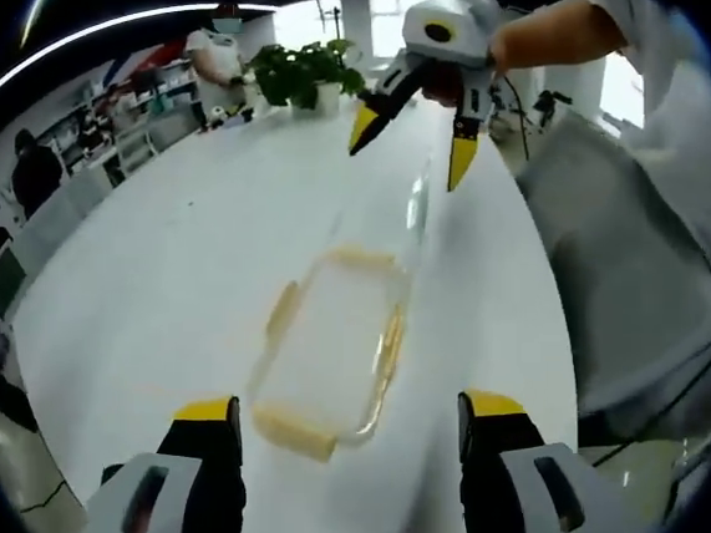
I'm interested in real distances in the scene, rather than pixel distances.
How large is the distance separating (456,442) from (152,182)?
2.817 ft

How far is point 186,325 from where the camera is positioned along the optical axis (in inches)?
9.51

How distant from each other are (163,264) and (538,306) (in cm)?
48.9

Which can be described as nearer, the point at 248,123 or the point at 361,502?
the point at 361,502

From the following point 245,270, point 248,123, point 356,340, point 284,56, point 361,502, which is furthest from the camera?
point 248,123

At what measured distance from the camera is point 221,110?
0.89 metres

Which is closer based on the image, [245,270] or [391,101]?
[391,101]

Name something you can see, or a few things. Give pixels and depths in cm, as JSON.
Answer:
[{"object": "potted plant", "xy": [306, 72], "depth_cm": 61.7}]

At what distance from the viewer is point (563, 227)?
30.5 centimetres

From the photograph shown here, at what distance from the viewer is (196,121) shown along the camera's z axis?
2.25m

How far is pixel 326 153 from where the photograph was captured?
1.704ft

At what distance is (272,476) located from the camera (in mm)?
144

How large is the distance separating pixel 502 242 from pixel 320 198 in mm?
269

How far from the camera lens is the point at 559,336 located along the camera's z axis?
0.21m

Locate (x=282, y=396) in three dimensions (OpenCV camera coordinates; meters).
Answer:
(-0.060, 0.106, 0.192)

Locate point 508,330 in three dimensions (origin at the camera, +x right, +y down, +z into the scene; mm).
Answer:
(150, 61, 222)

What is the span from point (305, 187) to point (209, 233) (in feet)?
0.56

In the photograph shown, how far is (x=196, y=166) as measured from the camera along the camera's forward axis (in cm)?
57.7
